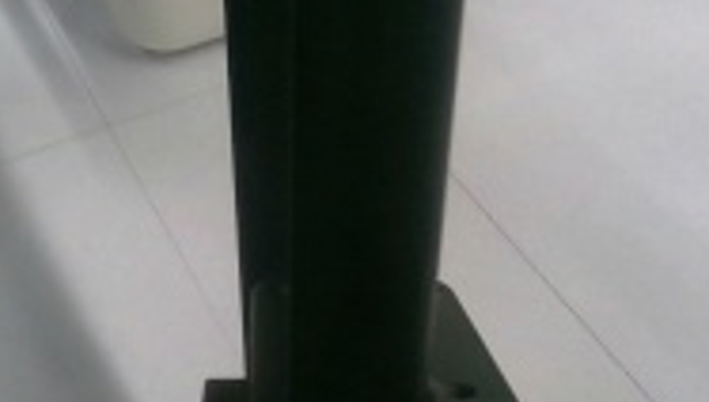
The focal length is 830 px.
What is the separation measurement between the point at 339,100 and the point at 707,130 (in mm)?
262

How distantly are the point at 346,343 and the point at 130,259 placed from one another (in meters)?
0.193

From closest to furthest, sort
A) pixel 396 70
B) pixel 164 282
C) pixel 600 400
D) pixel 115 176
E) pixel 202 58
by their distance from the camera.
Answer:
1. pixel 396 70
2. pixel 600 400
3. pixel 164 282
4. pixel 115 176
5. pixel 202 58

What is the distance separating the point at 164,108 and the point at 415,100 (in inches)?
9.62

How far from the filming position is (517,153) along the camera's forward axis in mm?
287

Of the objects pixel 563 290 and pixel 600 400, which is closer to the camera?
pixel 600 400

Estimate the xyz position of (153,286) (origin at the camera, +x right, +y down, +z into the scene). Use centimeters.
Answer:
(-6.1, 2.6, 24.4)

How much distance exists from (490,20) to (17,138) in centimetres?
18.5

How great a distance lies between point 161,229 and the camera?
260 mm

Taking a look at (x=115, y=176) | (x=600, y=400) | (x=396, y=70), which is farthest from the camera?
(x=115, y=176)

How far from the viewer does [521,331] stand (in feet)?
0.782

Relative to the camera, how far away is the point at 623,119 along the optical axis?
300 mm

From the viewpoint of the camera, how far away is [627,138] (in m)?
0.294

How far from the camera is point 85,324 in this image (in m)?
0.234

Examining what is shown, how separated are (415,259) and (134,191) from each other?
0.215 metres

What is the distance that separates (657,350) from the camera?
0.236 metres

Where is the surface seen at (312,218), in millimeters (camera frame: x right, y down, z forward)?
(-4, 2, 69)

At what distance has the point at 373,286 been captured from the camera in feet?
0.229

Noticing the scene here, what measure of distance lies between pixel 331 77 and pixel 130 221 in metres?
0.209

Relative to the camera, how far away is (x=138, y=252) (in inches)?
9.96

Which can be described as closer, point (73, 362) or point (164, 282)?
point (73, 362)

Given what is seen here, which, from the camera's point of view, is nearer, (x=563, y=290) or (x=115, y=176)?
(x=563, y=290)

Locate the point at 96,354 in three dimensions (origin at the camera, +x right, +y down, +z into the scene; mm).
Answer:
(-74, 44, 227)
